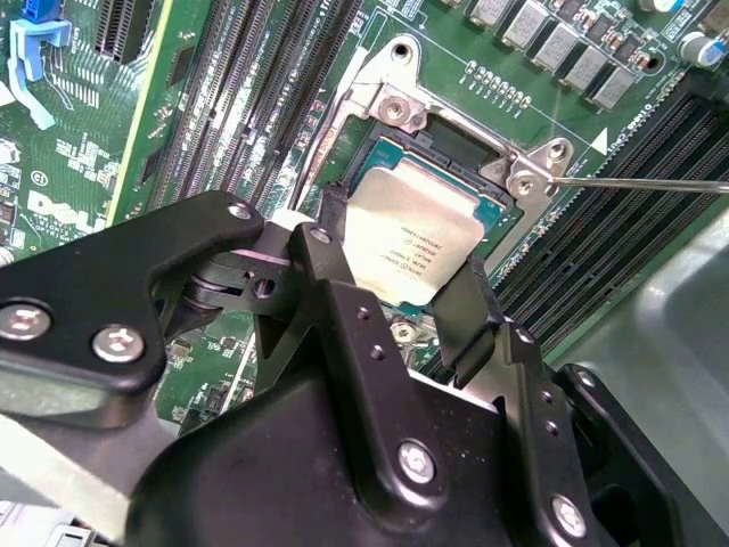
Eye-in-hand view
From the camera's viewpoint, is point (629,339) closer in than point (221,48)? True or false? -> False.
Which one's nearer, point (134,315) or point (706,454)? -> Of point (134,315) and point (706,454), the lower depth value goes to point (134,315).
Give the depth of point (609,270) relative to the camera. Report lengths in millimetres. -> Point (609,270) sits 160mm from the camera.
